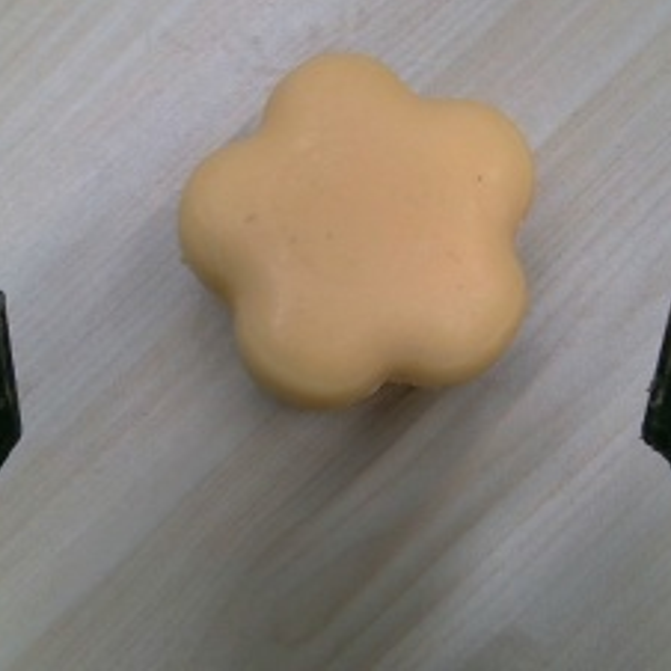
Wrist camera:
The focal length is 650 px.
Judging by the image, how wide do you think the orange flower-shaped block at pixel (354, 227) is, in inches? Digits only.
2.3
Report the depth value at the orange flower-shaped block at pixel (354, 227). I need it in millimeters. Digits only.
108
